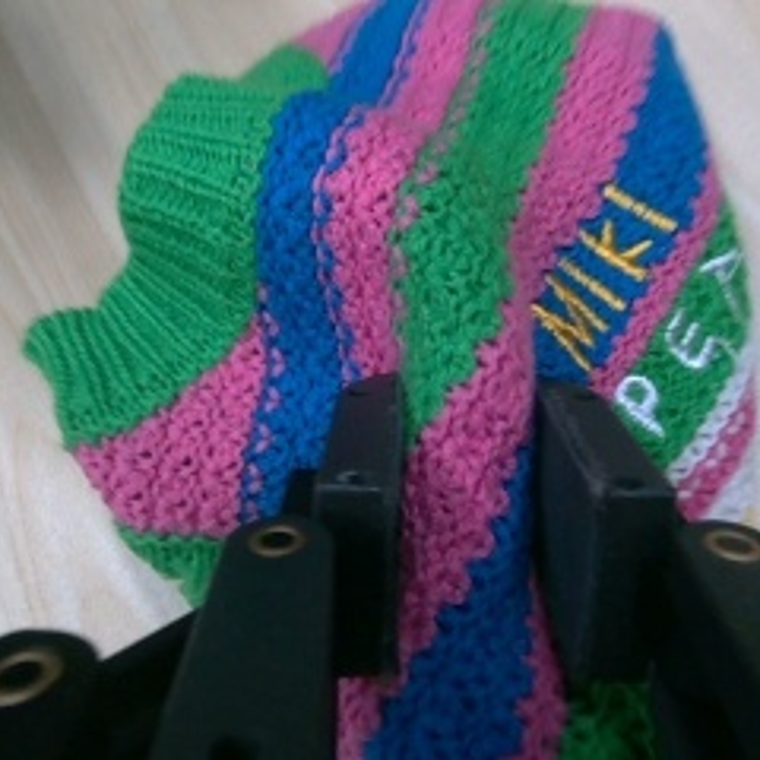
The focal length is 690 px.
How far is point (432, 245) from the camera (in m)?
0.091
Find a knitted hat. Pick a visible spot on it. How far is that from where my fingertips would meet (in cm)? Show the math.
Where the fingertips would meet: pixel (449, 420), depth: about 11.2 cm
Knitted hat: pixel (422, 204), depth: about 9.2 cm
Ahead = object depth - fingertip depth = 9.2 - 11.2 = -2.0 cm
Right of the fingertips: about -0.5 cm
Down from the fingertips: about -3.0 cm
Distance = sqrt(ahead^2 + right^2 + down^2) = sqrt((-2.0)^2 + (-0.5)^2 + (-3.0)^2) = 3.6 cm
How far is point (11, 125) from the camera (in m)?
0.191
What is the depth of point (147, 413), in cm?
11.5
